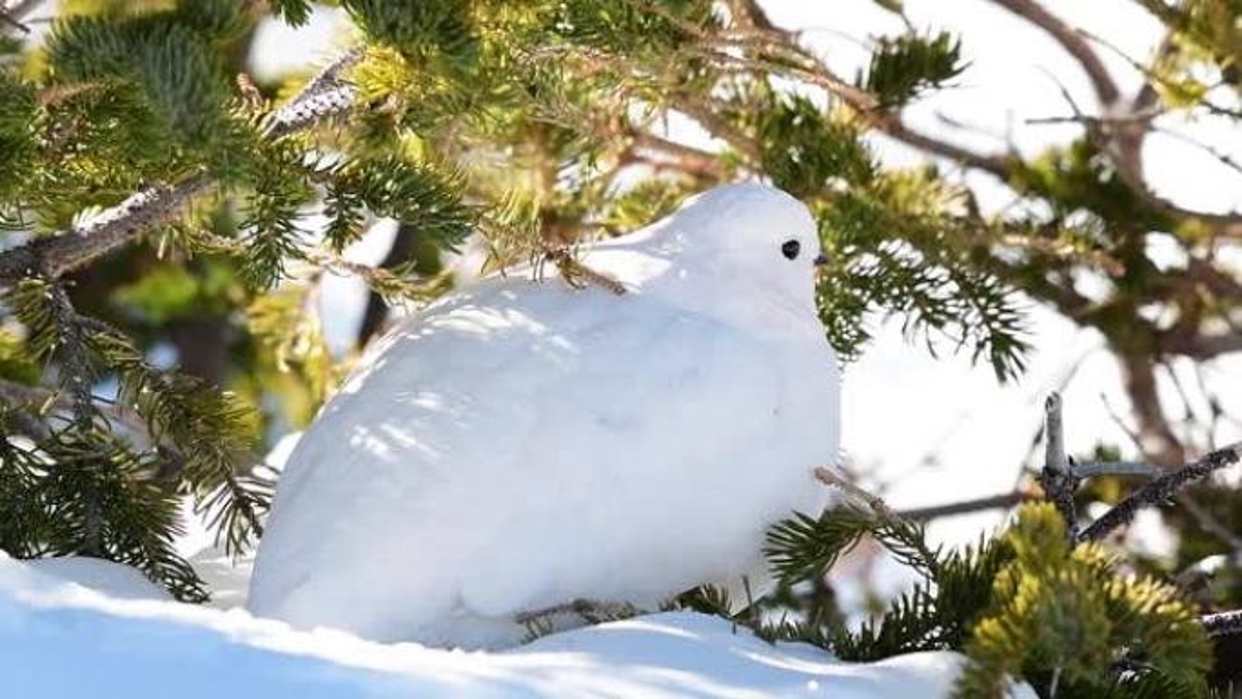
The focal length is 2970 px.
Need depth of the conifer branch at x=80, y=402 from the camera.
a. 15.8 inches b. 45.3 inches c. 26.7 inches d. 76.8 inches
b
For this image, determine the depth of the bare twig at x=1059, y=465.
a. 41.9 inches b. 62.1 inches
a
